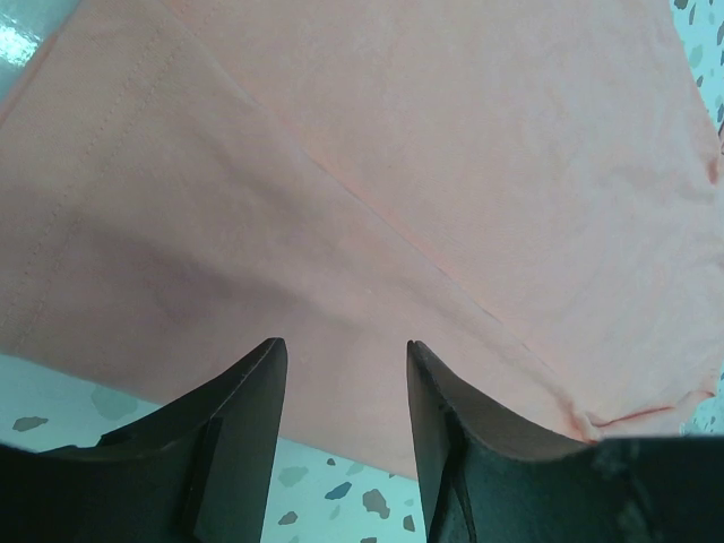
### Looking at this photo, what's the depth of the spot at (265,235)? Give it in inches. A rough figure will do. Leave out the unit.
7

### Tell me how far into the scene the spot at (565,407) sits, measured from the camera. Give it in inches. A rough figure will do. Leave out the unit.
14

### what is distance of the spot at (289,74) to the camera
Give it in inches. A rough figure will do. Leave out the unit.
6

### Between the spot at (565,407) and the spot at (289,74), how far is it? Give it in inches. A rough figure will do. Leave out the unit.
13

